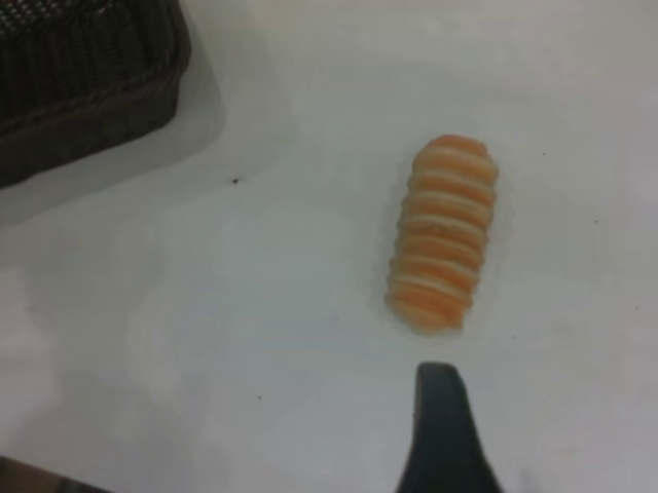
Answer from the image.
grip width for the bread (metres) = 0.06
